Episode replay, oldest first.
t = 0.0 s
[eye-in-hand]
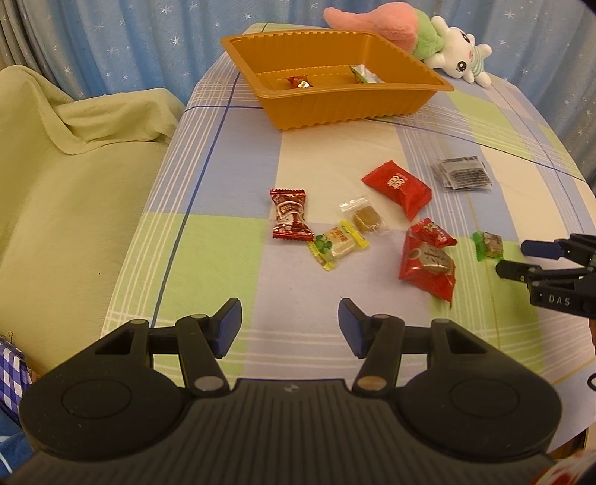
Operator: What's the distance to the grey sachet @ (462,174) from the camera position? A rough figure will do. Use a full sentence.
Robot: The depth of the grey sachet @ (462,174) is 27cm.
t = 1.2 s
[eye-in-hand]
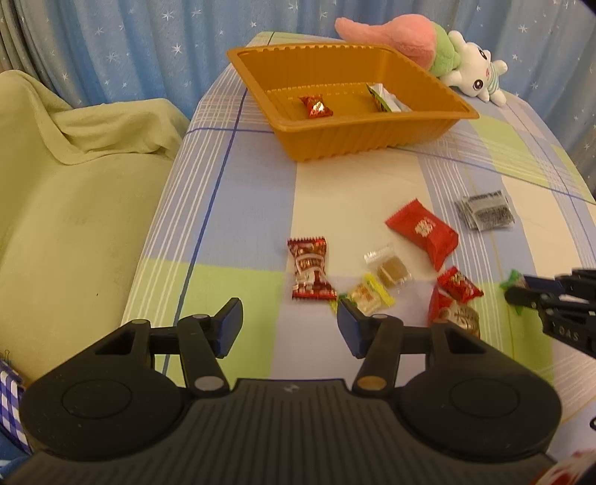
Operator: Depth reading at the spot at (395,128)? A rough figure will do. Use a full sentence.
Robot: Measured from the camera, the spot at (395,128) is 26cm away.
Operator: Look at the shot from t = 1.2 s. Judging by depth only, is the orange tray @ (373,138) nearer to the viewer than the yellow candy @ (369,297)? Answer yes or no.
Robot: No
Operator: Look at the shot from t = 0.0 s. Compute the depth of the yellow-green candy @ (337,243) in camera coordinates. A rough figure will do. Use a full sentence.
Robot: From where the picture was taken, the yellow-green candy @ (337,243) is about 23cm away.
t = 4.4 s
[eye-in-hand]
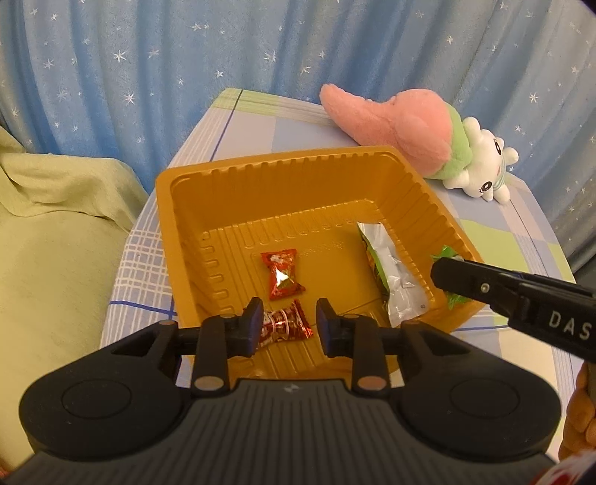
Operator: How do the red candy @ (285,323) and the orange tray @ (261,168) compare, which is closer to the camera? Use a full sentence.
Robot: Of the red candy @ (285,323) and the orange tray @ (261,168), the one in front from the camera's view is the red candy.
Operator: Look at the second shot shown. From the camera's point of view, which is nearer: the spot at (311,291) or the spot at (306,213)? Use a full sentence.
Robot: Of the spot at (311,291) and the spot at (306,213), the lower depth value goes to the spot at (311,291).
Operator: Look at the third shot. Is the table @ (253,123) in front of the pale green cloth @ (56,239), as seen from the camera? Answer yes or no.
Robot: Yes
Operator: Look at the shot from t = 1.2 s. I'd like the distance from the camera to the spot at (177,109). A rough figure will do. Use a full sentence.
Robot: The estimated depth of the spot at (177,109) from the camera is 72cm.
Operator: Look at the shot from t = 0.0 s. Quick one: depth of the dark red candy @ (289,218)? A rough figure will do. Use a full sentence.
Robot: The estimated depth of the dark red candy @ (289,218) from the camera is 23cm.
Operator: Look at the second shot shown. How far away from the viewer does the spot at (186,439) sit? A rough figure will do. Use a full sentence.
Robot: The spot at (186,439) sits 4cm from the camera.
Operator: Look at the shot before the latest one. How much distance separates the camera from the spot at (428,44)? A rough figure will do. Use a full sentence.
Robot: The spot at (428,44) has a depth from the camera of 35cm.
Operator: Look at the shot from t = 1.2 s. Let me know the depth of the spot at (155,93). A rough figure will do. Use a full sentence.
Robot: The distance from the camera to the spot at (155,93) is 78cm.
